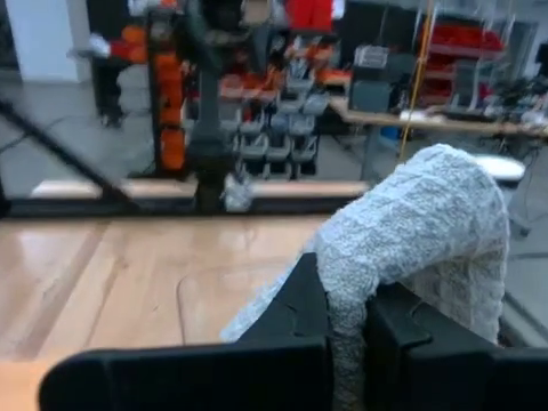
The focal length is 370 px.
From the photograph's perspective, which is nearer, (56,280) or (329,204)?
(56,280)

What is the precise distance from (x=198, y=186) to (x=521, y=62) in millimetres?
5303

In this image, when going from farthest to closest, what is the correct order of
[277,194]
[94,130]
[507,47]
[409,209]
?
[507,47] > [94,130] > [277,194] > [409,209]

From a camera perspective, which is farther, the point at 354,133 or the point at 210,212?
the point at 354,133

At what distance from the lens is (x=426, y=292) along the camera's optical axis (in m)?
0.10

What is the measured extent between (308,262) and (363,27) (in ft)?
16.57

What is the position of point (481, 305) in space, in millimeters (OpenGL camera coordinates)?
(60, -29, -101)

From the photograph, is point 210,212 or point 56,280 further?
point 210,212

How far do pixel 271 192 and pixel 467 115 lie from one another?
2151 millimetres

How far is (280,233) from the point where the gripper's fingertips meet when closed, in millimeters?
582

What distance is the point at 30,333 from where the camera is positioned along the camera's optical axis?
446 mm

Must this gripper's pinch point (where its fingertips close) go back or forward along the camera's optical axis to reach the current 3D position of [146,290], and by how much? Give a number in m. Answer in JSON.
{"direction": "forward", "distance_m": 0.415}

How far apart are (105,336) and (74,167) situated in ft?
1.11

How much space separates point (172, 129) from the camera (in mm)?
2668

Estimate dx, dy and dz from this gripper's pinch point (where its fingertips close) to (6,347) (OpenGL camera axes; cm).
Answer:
(-31.2, -13.6, -31.8)

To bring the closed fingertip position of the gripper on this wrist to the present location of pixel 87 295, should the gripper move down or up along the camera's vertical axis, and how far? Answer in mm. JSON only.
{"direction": "down", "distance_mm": 100}

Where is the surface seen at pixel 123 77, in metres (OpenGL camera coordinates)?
(-1.027, 0.886, -2.635)

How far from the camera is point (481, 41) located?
168.97 inches

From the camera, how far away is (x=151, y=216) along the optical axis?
0.72 metres

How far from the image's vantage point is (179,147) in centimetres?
271.5

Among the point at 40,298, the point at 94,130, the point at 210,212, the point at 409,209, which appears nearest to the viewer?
the point at 409,209

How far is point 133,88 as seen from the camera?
265.7cm

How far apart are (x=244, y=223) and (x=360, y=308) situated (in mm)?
648

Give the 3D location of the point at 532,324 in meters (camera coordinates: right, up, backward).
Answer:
(1.295, -0.598, -1.726)

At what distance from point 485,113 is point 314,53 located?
130.6 cm

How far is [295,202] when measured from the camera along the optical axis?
787mm

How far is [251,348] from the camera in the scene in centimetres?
3.4
